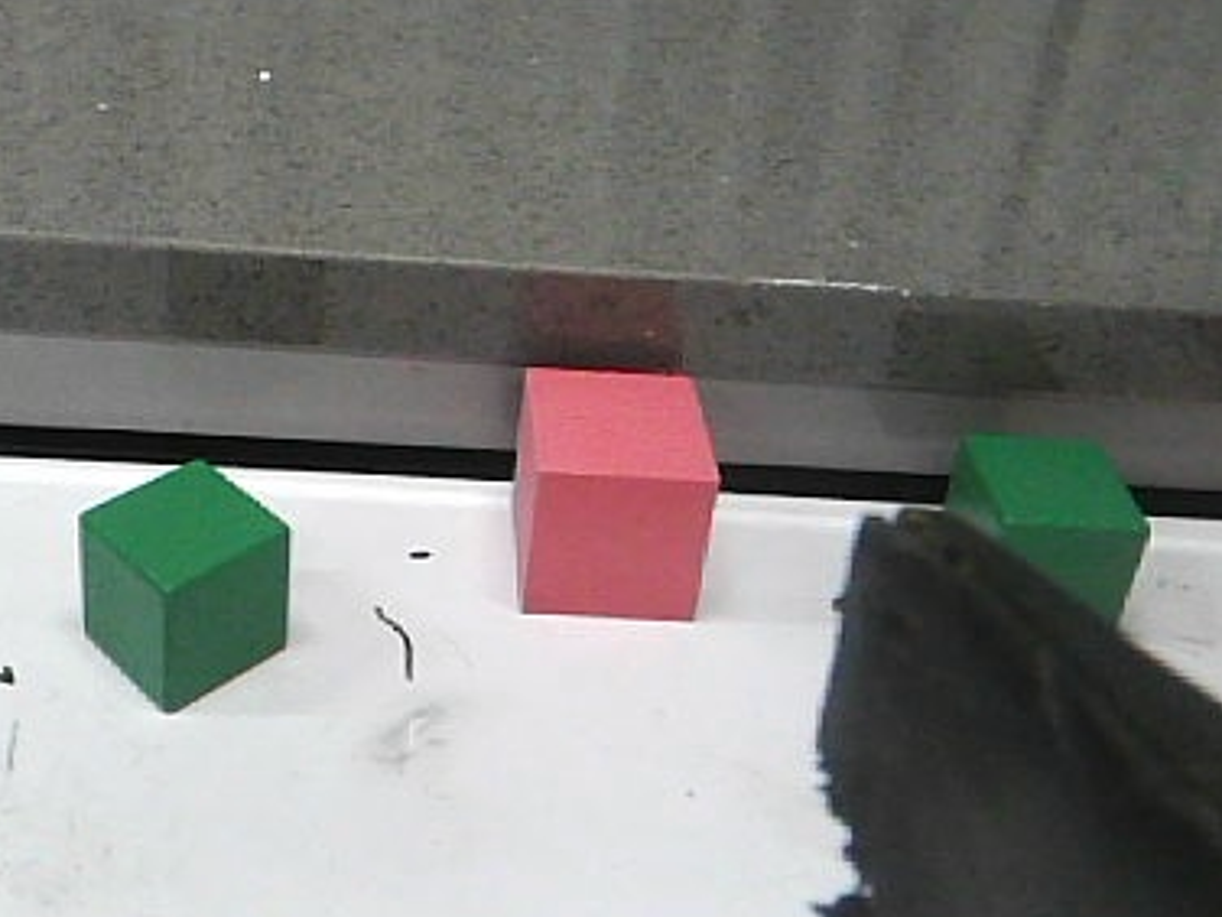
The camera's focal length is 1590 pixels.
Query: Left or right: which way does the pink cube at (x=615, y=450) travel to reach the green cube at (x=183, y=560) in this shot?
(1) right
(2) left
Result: 2
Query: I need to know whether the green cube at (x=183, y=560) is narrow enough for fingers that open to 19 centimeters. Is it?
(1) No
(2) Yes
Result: 2
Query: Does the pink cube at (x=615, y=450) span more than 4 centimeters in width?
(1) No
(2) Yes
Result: 2
